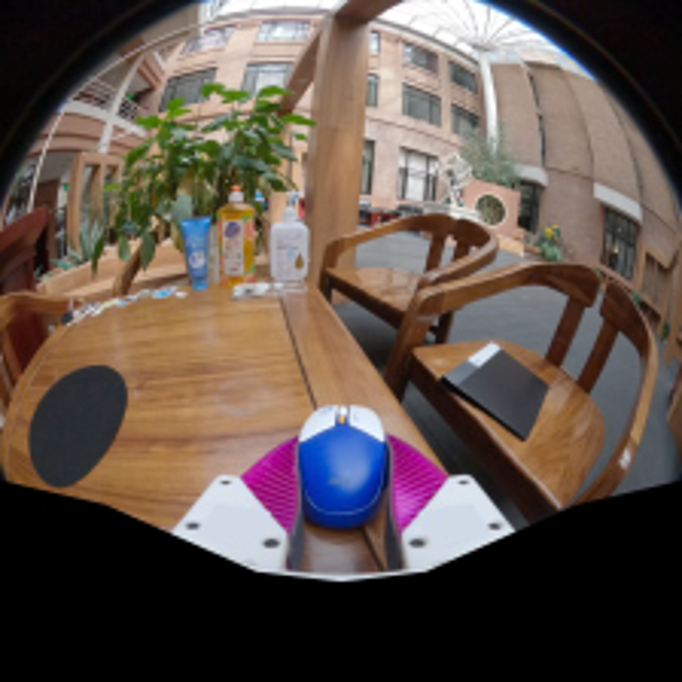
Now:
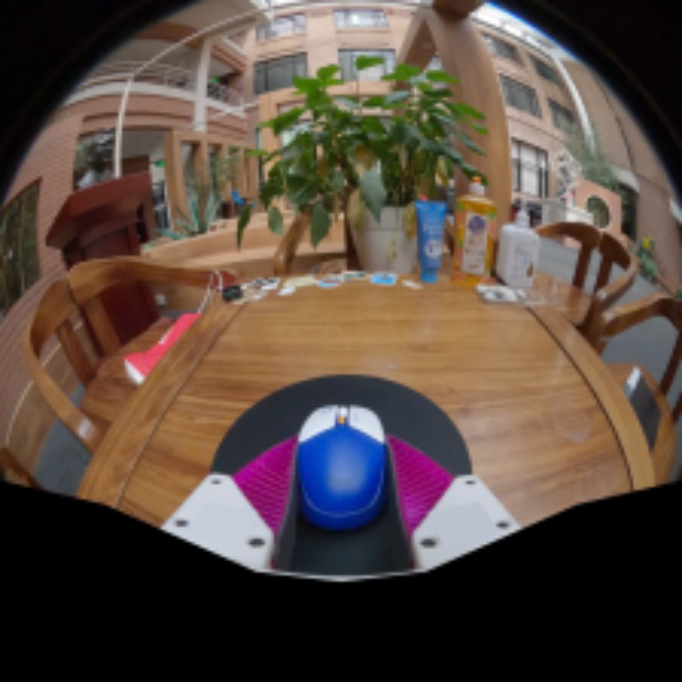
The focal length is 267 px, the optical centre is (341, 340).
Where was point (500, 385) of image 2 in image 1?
[183, 366]
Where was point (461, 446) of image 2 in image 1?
[123, 408]
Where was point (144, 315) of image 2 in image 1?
[39, 346]
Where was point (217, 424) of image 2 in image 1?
[37, 400]
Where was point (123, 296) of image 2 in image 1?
[23, 329]
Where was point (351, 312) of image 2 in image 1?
[121, 322]
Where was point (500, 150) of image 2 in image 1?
[352, 156]
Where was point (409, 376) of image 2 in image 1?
[123, 363]
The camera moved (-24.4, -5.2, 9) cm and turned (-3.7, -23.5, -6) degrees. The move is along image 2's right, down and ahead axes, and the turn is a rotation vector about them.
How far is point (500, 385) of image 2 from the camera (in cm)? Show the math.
In image 1: (183, 366)
Lens distortion: too large to triangulate
Depth by eye ≈ 25.5 cm
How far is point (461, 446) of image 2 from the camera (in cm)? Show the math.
In image 1: (123, 408)
Lens distortion: too large to triangulate
Depth by eye ≈ 19.9 cm
